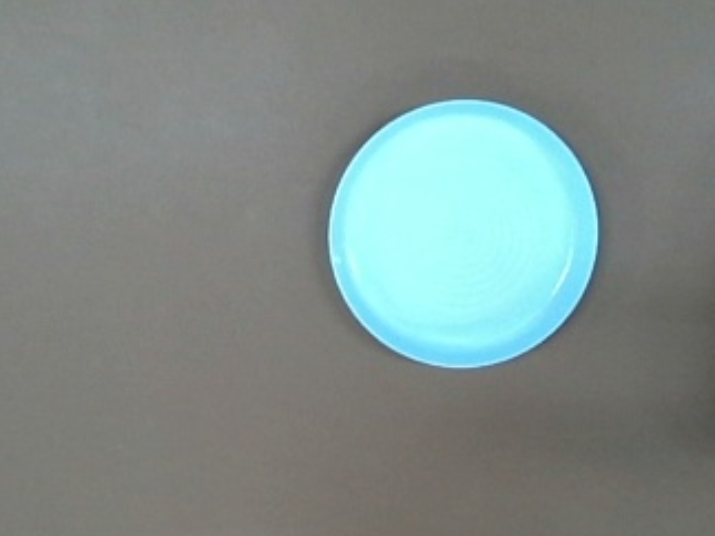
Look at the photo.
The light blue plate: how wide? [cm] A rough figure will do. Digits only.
18

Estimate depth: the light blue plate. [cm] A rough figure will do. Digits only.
61

